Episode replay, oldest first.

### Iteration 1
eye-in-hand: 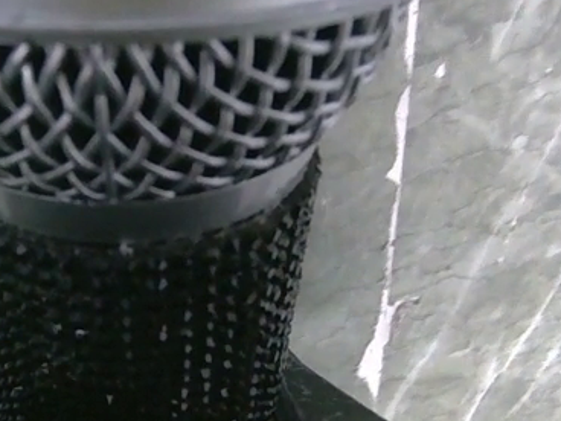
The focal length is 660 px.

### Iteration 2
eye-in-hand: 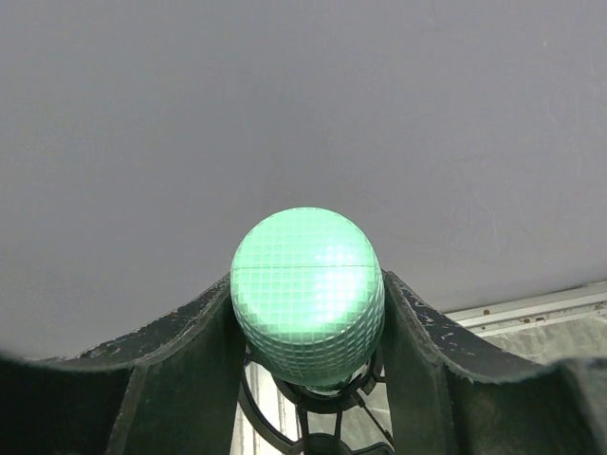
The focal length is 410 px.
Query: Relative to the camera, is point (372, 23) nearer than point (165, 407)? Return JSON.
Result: {"value": false}
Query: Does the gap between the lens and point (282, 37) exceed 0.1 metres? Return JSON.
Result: {"value": true}
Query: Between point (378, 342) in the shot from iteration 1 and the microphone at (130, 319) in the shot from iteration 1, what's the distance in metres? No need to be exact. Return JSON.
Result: {"value_m": 0.12}
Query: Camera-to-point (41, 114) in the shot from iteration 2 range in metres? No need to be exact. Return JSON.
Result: {"value_m": 0.21}
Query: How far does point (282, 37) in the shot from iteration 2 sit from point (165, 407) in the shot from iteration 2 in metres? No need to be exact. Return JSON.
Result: {"value_m": 0.16}
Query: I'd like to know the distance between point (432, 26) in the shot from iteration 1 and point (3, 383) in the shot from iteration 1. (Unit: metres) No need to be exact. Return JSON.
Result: {"value_m": 0.12}
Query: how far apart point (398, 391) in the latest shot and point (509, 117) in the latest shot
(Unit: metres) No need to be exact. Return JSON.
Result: {"value_m": 0.19}
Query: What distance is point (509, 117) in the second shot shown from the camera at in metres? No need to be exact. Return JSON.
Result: {"value_m": 0.23}
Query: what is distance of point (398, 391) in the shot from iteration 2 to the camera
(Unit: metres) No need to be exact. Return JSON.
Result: {"value_m": 0.10}
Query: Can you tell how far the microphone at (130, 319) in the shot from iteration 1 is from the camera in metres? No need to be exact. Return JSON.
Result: {"value_m": 0.07}
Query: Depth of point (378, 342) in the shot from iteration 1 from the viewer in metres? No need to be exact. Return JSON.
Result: {"value_m": 0.18}
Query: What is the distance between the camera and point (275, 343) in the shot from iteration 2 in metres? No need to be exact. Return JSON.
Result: {"value_m": 0.10}
